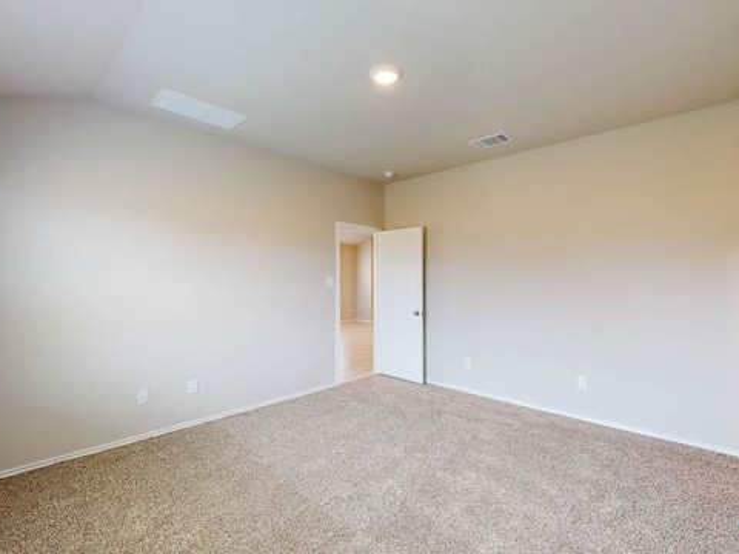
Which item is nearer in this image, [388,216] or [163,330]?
[163,330]

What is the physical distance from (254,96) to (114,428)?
2.75 meters

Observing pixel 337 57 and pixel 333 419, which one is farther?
pixel 333 419

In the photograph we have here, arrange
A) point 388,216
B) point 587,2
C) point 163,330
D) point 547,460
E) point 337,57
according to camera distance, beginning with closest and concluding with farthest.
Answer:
point 587,2 → point 337,57 → point 547,460 → point 163,330 → point 388,216

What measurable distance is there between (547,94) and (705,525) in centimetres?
275

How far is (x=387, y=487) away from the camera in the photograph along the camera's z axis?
239 centimetres

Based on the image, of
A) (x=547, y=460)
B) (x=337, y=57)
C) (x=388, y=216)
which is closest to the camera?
(x=337, y=57)

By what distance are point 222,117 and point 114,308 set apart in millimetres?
1744

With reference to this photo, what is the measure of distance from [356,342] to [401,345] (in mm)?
2767

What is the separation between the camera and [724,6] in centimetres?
182

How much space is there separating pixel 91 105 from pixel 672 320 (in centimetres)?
482

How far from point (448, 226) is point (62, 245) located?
12.0 feet

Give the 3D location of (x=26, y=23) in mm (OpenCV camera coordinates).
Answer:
(-1645, -1217, 1822)

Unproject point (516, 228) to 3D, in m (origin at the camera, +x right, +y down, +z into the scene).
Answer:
(1.54, -0.51, 3.98)

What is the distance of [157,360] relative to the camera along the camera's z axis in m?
3.19

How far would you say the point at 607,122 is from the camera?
10.4 feet

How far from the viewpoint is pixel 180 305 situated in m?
3.32

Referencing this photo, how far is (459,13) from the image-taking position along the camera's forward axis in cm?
186

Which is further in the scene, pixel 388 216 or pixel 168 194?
pixel 388 216

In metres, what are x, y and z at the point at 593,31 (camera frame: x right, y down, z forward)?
(1.18, -1.29, 2.00)

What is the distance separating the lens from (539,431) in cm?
323

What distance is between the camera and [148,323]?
3.14 m

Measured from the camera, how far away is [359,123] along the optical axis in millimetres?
3205
